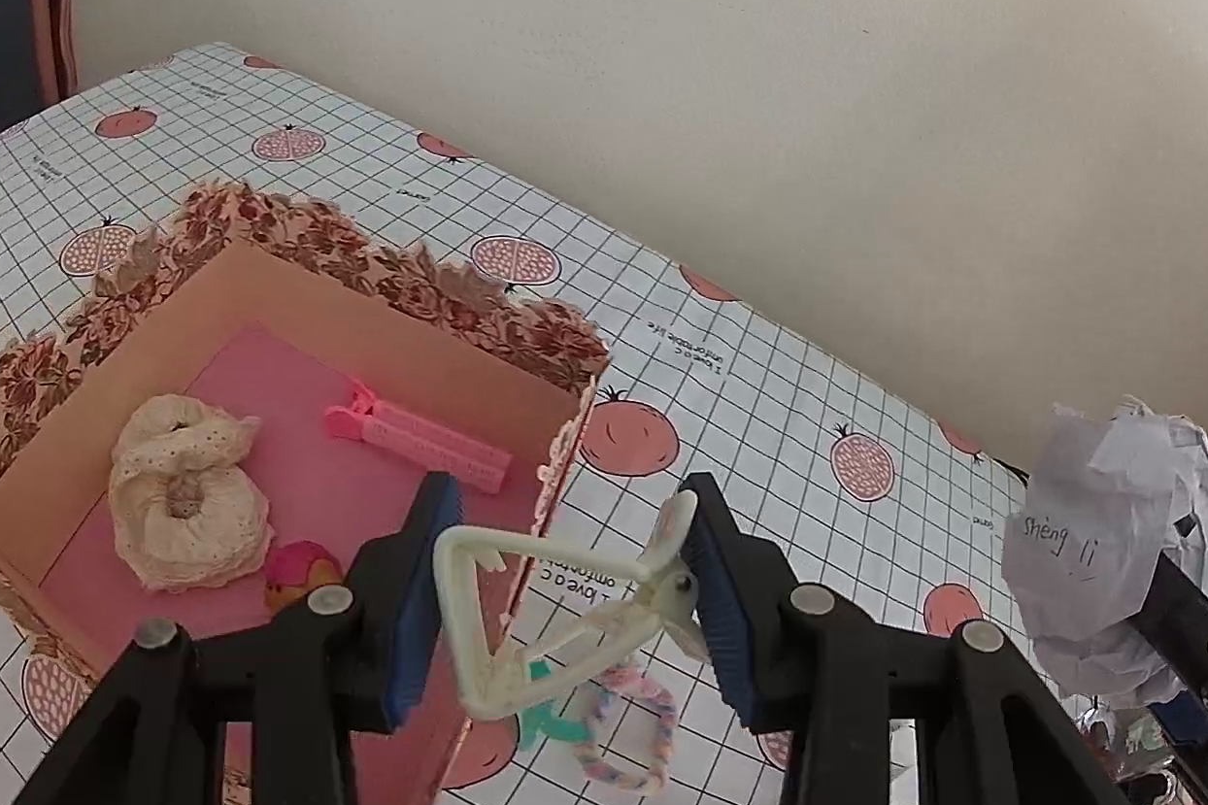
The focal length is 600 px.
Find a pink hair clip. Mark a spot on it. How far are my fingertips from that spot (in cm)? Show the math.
Where the fingertips would meet: pixel (562, 492), depth ≈ 13.1 cm
Pink hair clip: pixel (421, 436), depth ≈ 31.6 cm
Ahead = object depth - fingertip depth = 31.6 - 13.1 = 18.5 cm
Right of the fingertips ≈ -7.7 cm
Down from the fingertips ≈ 1.9 cm
Total distance = sqrt(ahead^2 + right^2 + down^2) = sqrt(18.5^2 + (-7.7)^2 + 1.9^2) = 20.1 cm
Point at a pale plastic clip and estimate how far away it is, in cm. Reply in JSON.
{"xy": [557, 601], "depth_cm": 29.6}
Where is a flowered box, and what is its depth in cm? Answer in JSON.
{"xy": [334, 259], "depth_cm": 29.7}
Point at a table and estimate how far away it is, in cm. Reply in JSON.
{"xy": [392, 211], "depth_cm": 48.1}
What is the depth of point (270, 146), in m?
0.50
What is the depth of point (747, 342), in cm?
48.7
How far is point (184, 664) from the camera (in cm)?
6.1
